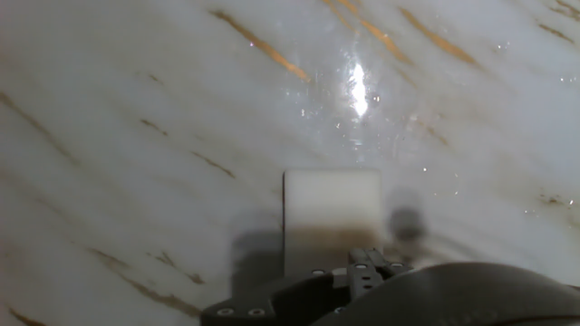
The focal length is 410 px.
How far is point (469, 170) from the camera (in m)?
0.31
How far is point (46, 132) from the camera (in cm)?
31.3
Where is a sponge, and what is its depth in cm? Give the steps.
Pixel: (333, 196)
Opposite edges: (284, 222), (384, 220)
Size in pixels = √((384 − 284)² + (222 − 220)²) = 100 px
True size ≈ 6.9 cm
Depth = focal length × true size / size in pixels = 410 × 6.9 / 100 = 28.3 cm
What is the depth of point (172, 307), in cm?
31.3
